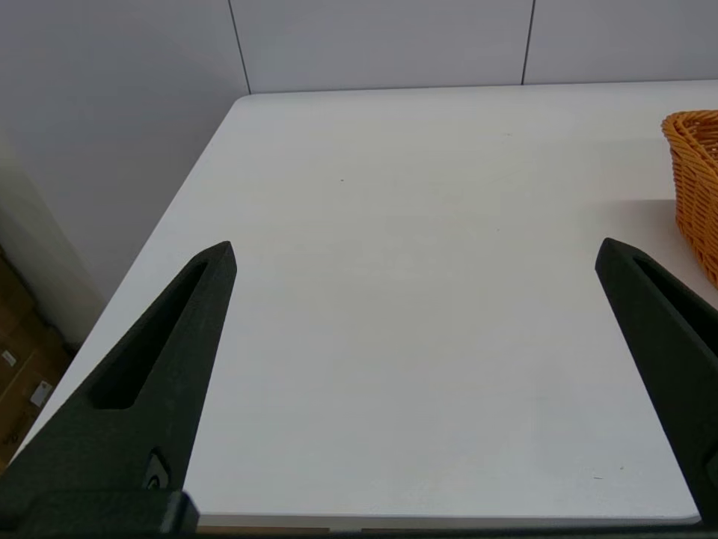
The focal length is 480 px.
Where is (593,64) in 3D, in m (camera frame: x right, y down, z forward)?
(0.330, -0.289, 0.660)

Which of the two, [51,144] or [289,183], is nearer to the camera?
[289,183]

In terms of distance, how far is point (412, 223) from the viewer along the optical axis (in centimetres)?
46.0

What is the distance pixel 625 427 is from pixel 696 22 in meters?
0.609

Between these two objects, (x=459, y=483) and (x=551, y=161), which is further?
(x=551, y=161)

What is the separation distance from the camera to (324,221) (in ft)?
1.536

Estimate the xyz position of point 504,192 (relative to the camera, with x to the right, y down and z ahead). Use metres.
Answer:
(0.149, -0.078, 0.487)

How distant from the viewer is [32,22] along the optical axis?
0.665 m

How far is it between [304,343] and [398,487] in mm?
128

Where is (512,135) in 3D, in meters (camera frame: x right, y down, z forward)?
(0.187, -0.162, 0.575)

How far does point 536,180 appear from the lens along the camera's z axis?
1.649ft

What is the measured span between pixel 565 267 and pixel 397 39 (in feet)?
1.371

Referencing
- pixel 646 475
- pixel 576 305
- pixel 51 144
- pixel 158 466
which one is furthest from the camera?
pixel 51 144

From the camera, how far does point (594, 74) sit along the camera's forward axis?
67.0cm

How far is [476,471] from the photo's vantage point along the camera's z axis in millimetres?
276

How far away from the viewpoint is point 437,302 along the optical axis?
38.0cm

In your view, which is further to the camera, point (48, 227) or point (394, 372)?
point (48, 227)

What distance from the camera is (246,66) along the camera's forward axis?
0.689m

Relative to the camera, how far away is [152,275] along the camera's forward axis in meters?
0.429

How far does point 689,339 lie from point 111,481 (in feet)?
0.304

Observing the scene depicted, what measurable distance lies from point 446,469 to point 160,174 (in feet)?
2.321

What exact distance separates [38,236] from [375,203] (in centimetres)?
79.2

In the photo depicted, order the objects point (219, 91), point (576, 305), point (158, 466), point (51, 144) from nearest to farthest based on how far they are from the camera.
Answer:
point (158, 466) < point (576, 305) < point (219, 91) < point (51, 144)
